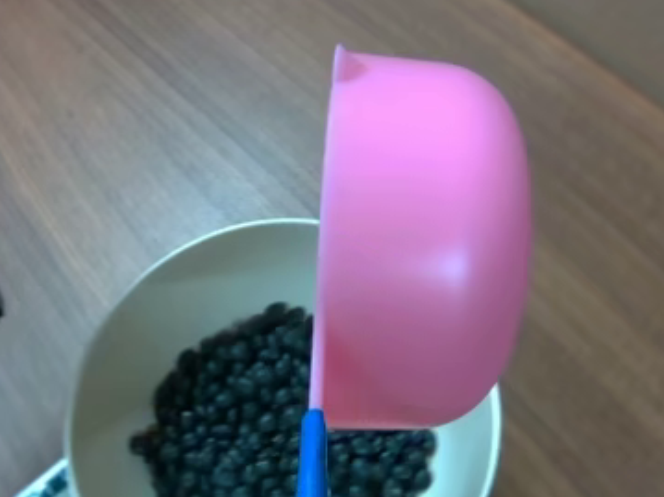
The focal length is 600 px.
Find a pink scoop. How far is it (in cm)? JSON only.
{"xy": [424, 204], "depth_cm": 10.2}
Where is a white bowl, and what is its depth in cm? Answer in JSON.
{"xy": [243, 268], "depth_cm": 28.4}
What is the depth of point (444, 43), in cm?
43.8
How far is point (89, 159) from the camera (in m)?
0.422
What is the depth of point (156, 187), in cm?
40.7
